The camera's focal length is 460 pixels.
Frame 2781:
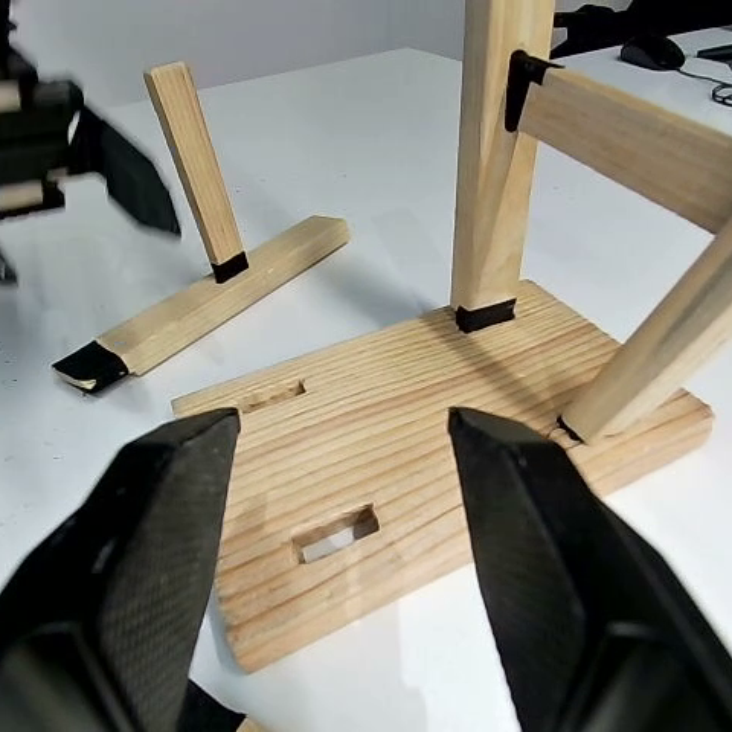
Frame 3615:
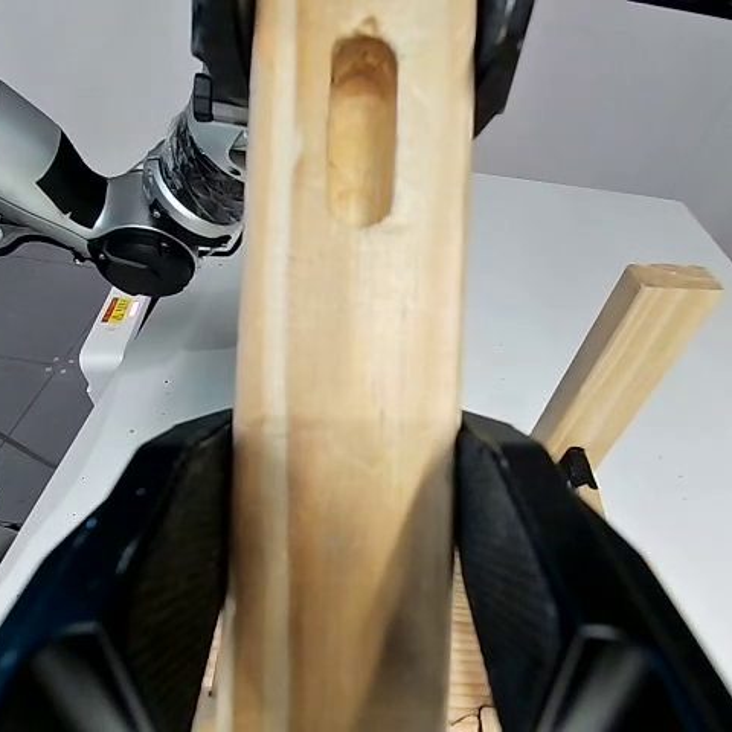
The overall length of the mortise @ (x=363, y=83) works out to 3.3 cm.
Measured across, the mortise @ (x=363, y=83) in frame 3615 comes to 1.2 cm.
